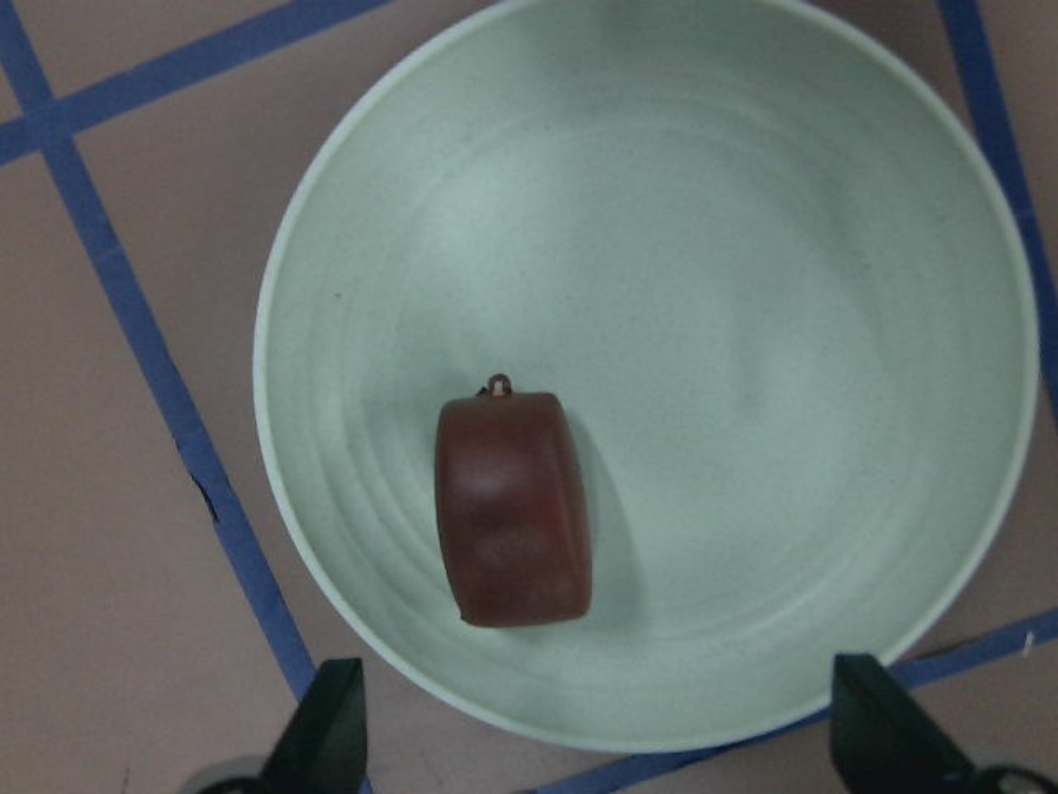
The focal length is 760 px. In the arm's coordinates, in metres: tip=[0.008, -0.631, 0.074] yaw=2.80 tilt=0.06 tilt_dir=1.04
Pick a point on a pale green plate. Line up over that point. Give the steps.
Pale green plate: at (691, 215)
Where the gripper would land: (584, 610)
Error right in the image ≈ 0.031 m
Error up in the image ≈ 0.098 m
Image right, in the arm's axes = (cos(yaw), sin(yaw)) = (cos(2.80), sin(2.80)) = (-0.942, 0.335)
Image up, in the arm's axes = (-sin(yaw), cos(yaw)) = (-0.335, -0.942)
Move = error right × image right + error up × image up = 0.031 × (-0.942, 0.335) + 0.098 × (-0.335, -0.942) = (-0.062, -0.082) m
Goal = tip + move = (0.008, -0.631) + (-0.062, -0.082) = (-0.054, -0.713) m
Distance to move = √((-0.062)² + (-0.082)²) = 0.103 m
Lined up to begin with (within 0.02 m)? 0.103 ≥ 0.02, so no
